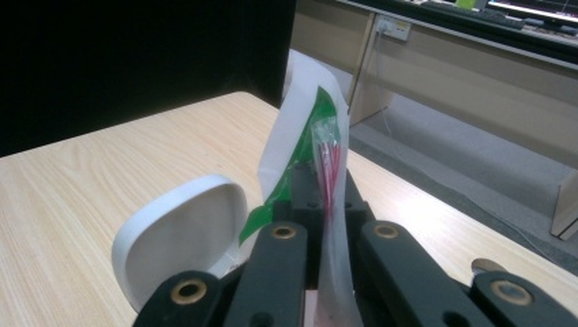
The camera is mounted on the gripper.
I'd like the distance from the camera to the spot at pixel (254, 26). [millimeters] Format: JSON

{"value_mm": 1168}

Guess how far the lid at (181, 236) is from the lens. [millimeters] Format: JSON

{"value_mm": 152}

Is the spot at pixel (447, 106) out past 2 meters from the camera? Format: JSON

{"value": false}

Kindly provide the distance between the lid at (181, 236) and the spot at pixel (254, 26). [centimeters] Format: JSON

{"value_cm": 117.4}

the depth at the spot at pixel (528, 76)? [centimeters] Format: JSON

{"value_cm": 122.4}

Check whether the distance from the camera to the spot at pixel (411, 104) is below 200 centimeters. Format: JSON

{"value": false}

